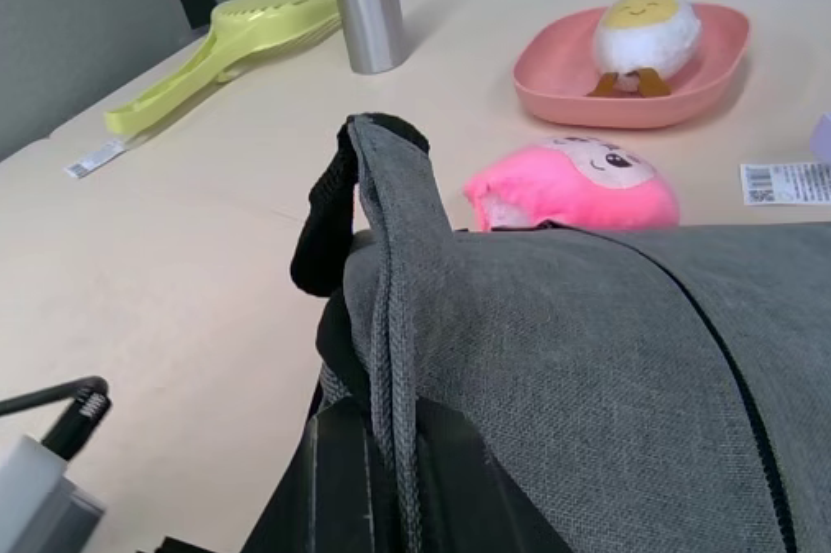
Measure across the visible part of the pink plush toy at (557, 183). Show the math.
Physical size ≈ 10.0 cm
Edges: (465, 185), (665, 182)
Apparent size = √((665 − 465)² + (185 − 182)²) = 200 px
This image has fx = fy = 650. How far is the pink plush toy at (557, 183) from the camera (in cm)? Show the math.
Depth = focal length × physical size ÷ apparent size = 650 × 10.0 ÷ 200 = 32.5 cm
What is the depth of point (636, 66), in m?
0.43
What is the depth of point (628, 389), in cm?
11.8
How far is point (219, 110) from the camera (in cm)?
61.6
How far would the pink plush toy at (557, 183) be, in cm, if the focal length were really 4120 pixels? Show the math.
Depth = focal length × physical size ÷ apparent size = 4120 × 10.0 ÷ 200 = 206.0 cm
